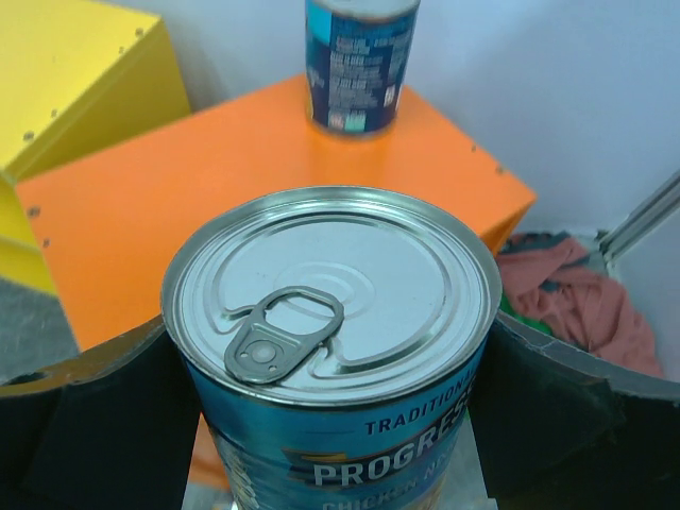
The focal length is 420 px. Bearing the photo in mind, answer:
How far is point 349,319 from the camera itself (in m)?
0.10

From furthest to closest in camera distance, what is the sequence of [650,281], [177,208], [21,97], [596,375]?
[650,281]
[21,97]
[177,208]
[596,375]

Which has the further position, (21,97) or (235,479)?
(21,97)

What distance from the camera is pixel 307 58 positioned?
32.5cm

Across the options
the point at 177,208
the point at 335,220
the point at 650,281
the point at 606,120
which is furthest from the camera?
the point at 650,281

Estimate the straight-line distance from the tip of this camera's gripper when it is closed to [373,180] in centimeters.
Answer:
20.8

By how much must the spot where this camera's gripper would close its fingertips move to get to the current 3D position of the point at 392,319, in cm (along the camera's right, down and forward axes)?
(1.4, -0.3, -5.5)

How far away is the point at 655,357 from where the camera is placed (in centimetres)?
63.2

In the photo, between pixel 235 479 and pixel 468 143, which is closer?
pixel 235 479

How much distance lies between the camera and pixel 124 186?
0.32 metres

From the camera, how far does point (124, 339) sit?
0.323 feet

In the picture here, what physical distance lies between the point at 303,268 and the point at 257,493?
0.193ft

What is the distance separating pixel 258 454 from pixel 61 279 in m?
0.26

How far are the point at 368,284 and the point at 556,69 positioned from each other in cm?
53.1

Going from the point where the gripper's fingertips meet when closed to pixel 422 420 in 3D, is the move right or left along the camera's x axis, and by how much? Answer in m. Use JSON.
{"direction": "right", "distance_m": 0.019}

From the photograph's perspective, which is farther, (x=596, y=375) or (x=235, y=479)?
(x=235, y=479)

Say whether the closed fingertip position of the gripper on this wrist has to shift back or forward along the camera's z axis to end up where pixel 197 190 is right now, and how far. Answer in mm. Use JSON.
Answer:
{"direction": "forward", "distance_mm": 175}

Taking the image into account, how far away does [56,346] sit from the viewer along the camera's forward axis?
59.8 cm

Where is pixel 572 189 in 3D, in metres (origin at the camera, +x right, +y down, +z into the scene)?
(0.380, -0.109, 0.674)

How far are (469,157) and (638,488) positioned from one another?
32.9 centimetres

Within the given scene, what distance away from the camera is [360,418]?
8.0 cm

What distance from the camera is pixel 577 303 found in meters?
0.63

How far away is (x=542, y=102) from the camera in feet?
1.78

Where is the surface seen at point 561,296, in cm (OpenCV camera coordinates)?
(34.2, 6.3, 63.6)

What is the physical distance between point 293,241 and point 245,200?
219 millimetres

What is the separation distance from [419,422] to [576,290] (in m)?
0.66

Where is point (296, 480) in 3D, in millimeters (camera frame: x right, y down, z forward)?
(-10, 51, 94)
